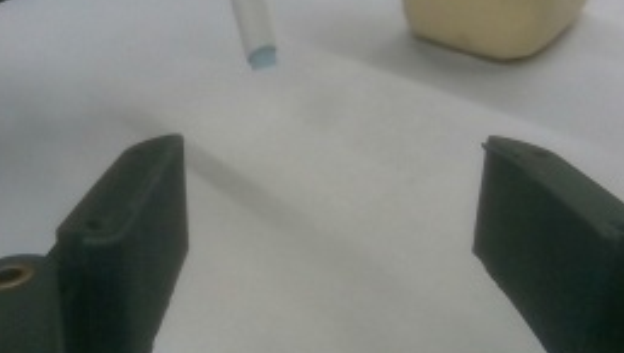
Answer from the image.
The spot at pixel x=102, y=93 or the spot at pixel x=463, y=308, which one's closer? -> the spot at pixel x=463, y=308
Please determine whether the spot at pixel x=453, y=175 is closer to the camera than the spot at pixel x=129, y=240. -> nope
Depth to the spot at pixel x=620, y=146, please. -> 22.7 centimeters
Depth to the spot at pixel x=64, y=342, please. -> 5.6 centimeters
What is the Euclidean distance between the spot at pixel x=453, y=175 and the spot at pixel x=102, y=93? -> 21.4 centimeters
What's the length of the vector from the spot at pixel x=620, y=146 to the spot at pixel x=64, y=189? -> 25.5 centimeters
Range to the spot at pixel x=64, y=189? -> 25.6 centimeters
